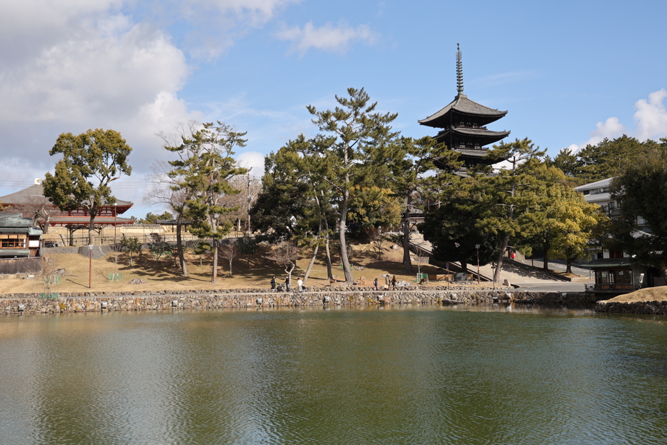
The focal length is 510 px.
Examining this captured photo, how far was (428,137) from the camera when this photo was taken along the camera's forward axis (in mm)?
46469

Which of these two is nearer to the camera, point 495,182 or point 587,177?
point 495,182

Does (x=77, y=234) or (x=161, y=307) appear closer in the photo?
(x=161, y=307)

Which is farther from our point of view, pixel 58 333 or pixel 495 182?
pixel 495 182

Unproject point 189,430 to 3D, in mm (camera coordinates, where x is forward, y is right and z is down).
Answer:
(10922, -3106, 4508)

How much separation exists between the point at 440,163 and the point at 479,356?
38.1m

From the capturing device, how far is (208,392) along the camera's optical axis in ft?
45.3

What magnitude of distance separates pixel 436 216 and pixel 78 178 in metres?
33.4

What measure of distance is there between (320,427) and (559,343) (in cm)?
1278

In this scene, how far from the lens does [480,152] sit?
212 feet

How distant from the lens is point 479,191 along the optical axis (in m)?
46.1

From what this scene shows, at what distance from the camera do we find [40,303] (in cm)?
3203

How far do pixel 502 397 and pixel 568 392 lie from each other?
1856mm

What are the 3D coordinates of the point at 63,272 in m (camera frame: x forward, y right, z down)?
(41.09, -21.97, 4.03)

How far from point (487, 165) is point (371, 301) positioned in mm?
19230

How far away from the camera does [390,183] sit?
4809 cm

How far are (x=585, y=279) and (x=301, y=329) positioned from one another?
32.7 m

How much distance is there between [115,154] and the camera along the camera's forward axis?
47062 mm

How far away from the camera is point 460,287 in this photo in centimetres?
3969

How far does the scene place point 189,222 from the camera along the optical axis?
52.0 metres

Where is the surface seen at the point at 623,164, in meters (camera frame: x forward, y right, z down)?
(32.38, 18.60, -3.72)

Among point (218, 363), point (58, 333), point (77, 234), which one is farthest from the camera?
point (77, 234)

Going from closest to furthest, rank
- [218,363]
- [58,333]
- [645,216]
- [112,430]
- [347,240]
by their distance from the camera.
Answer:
[112,430]
[218,363]
[58,333]
[645,216]
[347,240]
